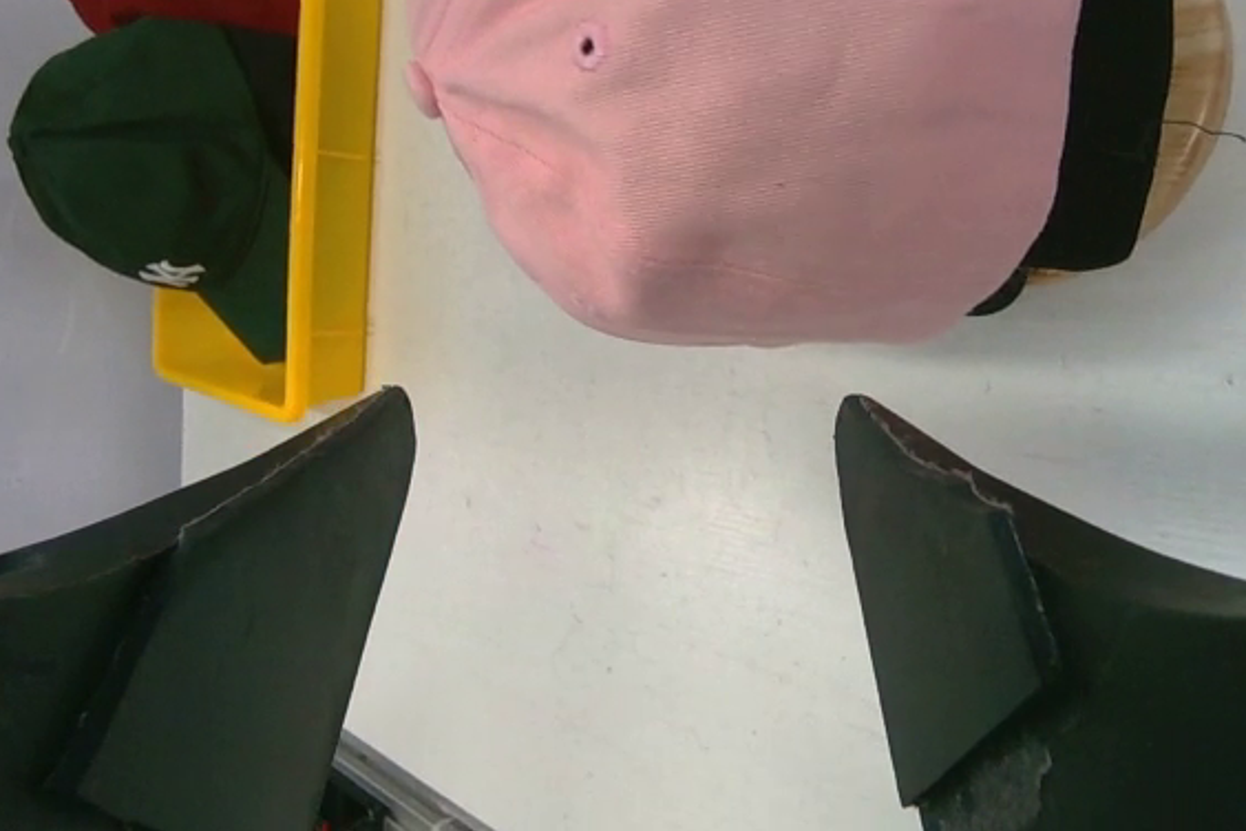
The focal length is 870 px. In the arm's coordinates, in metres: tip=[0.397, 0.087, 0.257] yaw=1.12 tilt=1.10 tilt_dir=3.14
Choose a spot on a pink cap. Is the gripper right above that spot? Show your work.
Pink cap: at (750, 91)
Going straight down, the gripper lands at: (1046, 386)
Offset right in the picture ≈ 0.016 m, ignoring height (the point only appears left of the landing spot because of the viewpoint)
Offset up in the picture ≈ 0.056 m
Picture right, in the arm's axes = (cos(yaw), sin(yaw)) = (cos(1.12), sin(1.12)) = (0.436, 0.900)
Picture up, in the arm's axes = (-sin(yaw), cos(yaw)) = (-0.900, 0.436)
Move = offset right × picture right + offset up × picture up = 0.016 × (0.436, 0.900) + 0.056 × (-0.900, 0.436) = (-0.043, 0.039) m
Target = tip + move = (0.397, 0.087) + (-0.043, 0.039) = (0.354, 0.126) m
Length of the move = √((-0.043)² + 0.039²) = 0.058 m
Lined up (within 0.02 m)? 0.058 ≥ 0.02, so no
